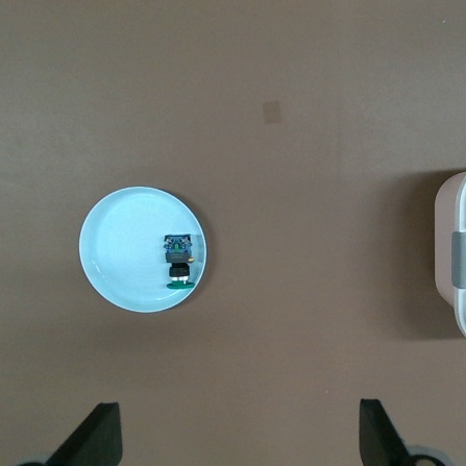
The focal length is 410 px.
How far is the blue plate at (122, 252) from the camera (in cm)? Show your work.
Actual size ~ 18.5 cm
Edges: (79, 249), (205, 249)
Size in pixels = 205 - 79 = 126 px
Depth = focal length * actual size / size in pixels = 410 * 18.5 / 126 = 60.2 cm
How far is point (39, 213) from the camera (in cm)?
59.4
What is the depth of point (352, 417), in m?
0.65
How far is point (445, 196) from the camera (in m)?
0.51
